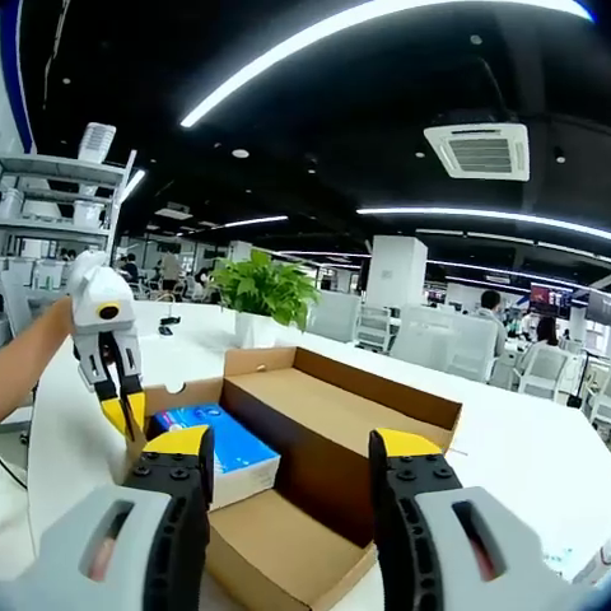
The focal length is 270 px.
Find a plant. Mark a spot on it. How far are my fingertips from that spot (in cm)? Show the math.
Where the fingertips would meet: pixel (304, 419), depth: about 12.8 cm
Plant: pixel (265, 287), depth: about 83.1 cm
Ahead = object depth - fingertip depth = 83.1 - 12.8 = 70.3 cm
Right of the fingertips: about -6.4 cm
Down from the fingertips: about -12.8 cm
Straight-line distance = sqrt(ahead^2 + right^2 + down^2) = sqrt(70.3^2 + (-6.4)^2 + (-12.8)^2) = 71.7 cm
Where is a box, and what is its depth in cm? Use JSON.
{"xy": [307, 404], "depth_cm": 32.9}
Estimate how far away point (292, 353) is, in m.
0.474
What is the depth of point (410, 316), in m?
1.136
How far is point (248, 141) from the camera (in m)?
2.758
